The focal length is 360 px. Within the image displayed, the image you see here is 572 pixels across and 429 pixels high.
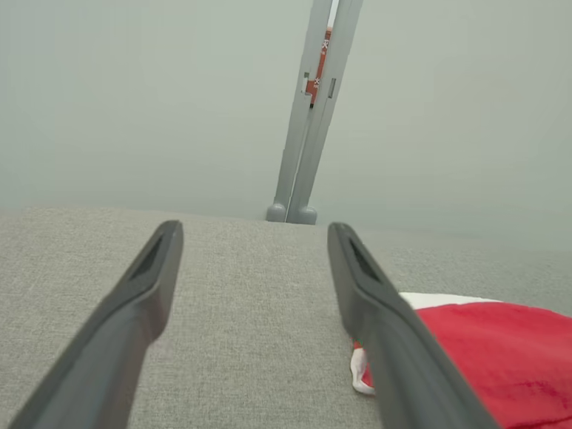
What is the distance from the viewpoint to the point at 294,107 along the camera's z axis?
0.661m

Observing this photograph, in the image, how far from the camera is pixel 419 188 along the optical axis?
0.778 m

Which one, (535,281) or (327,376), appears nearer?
(327,376)

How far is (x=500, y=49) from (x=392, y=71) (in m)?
0.189

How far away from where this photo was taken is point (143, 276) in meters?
0.079

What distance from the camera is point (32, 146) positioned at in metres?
0.615

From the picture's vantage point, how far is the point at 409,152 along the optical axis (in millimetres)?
734

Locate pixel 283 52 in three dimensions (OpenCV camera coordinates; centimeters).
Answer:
(-0.5, -27.3, 61.1)

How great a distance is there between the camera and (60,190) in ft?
2.183

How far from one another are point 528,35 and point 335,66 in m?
0.334

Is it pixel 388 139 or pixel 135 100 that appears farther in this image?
pixel 388 139

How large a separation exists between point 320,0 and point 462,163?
0.420 m

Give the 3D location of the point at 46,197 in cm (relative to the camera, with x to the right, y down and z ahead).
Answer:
(-47.7, -3.4, 66.7)

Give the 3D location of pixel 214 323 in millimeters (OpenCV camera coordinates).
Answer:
(-55, 84, 273)

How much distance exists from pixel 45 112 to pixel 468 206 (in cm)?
85.8

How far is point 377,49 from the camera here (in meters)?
0.631

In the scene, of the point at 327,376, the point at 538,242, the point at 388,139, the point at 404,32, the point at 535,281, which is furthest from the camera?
the point at 538,242

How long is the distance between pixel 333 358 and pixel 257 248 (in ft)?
0.473

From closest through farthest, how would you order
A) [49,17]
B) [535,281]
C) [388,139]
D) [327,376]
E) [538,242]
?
1. [327,376]
2. [535,281]
3. [49,17]
4. [388,139]
5. [538,242]

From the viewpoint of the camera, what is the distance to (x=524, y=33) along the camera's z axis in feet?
2.133

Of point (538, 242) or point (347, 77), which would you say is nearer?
point (347, 77)

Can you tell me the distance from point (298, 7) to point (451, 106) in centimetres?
33.3

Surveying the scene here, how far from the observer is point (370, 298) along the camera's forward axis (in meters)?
0.082
